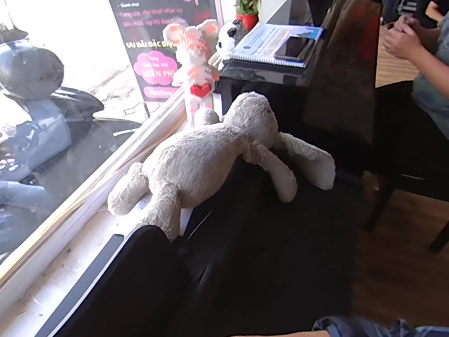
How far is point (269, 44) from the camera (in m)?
0.87
